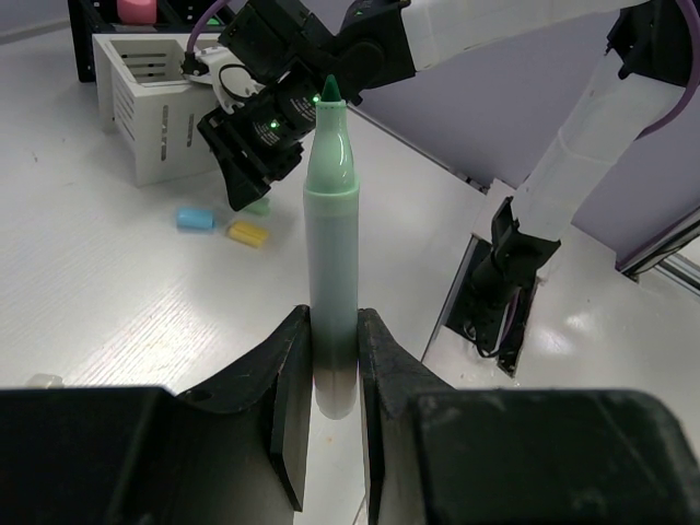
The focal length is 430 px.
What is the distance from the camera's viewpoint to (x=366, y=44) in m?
0.35

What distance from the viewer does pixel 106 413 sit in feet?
0.11

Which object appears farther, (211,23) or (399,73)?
(211,23)

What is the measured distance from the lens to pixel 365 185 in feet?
2.19

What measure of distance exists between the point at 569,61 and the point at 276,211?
50.4cm

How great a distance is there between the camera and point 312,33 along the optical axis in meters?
0.37

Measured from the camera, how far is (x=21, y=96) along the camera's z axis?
0.53 metres

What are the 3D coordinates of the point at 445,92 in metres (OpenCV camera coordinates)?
(0.164, -0.314, 0.757)

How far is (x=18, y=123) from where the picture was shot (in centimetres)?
50.0

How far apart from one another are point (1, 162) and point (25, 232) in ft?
0.34

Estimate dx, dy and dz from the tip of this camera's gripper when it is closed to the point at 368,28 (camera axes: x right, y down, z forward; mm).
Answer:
(18, -211, 196)

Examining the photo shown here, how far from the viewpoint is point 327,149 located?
102 millimetres

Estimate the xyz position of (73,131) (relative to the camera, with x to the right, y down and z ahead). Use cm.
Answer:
(-34.6, -17.0, 52.4)

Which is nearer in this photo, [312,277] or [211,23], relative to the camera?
[312,277]

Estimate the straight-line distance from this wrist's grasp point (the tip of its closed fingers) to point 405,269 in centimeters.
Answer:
44.8

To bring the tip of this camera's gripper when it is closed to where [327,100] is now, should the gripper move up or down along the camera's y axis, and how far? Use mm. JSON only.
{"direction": "up", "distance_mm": 56}

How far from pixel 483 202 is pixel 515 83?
0.20 m

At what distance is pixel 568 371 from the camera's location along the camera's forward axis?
0.59m

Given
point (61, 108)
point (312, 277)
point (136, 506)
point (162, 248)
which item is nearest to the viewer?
point (136, 506)

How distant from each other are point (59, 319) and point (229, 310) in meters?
0.15

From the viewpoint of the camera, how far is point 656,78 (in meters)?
0.34

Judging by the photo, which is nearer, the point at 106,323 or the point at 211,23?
the point at 106,323

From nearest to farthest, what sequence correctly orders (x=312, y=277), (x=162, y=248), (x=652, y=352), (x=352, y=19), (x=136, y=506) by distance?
(x=136, y=506), (x=312, y=277), (x=352, y=19), (x=162, y=248), (x=652, y=352)

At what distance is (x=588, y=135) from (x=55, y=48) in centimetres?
69.7

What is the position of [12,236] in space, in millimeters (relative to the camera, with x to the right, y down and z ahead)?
(-337, -32, 419)

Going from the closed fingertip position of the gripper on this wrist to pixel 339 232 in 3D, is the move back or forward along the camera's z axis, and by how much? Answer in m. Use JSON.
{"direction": "back", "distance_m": 0.041}

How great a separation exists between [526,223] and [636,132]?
0.457 ft
